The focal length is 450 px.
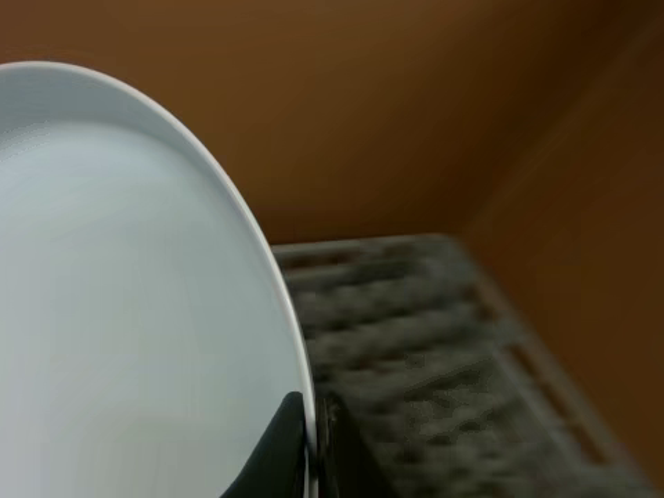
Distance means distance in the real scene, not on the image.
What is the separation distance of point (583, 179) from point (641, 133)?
0.08m

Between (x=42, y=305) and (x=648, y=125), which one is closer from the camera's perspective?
(x=42, y=305)

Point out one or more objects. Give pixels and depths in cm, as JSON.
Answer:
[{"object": "pale blue plate", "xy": [80, 305], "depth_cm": 14.8}]

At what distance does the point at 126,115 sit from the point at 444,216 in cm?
60.3

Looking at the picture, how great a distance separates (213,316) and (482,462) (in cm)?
45.2

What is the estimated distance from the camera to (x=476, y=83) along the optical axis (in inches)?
19.92

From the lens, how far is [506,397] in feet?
1.78

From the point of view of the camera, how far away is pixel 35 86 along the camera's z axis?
145 mm

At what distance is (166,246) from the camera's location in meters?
0.14

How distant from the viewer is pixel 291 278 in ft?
1.67

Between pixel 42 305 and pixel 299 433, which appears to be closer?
pixel 299 433

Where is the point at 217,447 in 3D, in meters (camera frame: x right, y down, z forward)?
(-0.030, 0.053, 0.118)

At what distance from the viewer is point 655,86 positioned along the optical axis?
526 mm

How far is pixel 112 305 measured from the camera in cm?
14.3

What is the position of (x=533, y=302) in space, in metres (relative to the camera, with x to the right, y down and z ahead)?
(0.285, 0.076, 0.649)

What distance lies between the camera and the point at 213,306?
127mm

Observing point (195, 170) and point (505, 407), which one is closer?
point (195, 170)

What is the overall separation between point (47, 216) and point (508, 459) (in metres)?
0.51
